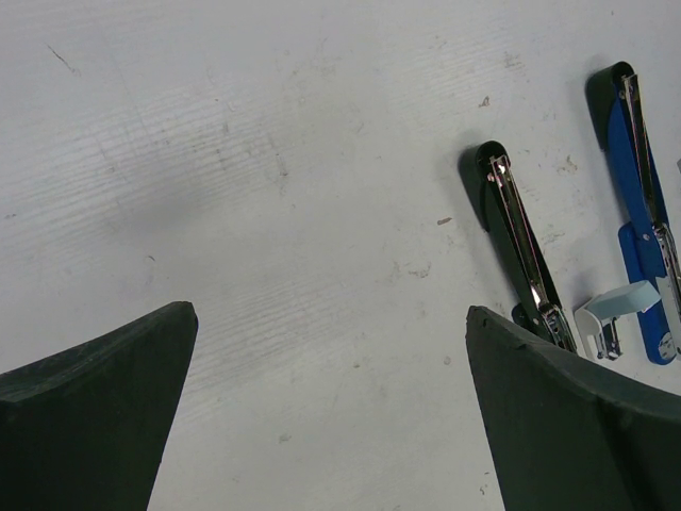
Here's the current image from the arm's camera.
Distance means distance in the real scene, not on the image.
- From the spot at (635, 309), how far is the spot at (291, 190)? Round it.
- 0.27 m
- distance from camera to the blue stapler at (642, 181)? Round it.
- 0.37 m
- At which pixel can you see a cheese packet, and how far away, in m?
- not in the image
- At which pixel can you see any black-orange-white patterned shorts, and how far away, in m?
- not visible
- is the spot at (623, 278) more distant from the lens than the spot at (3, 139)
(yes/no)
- yes
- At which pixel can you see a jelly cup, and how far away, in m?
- can't see any jelly cup
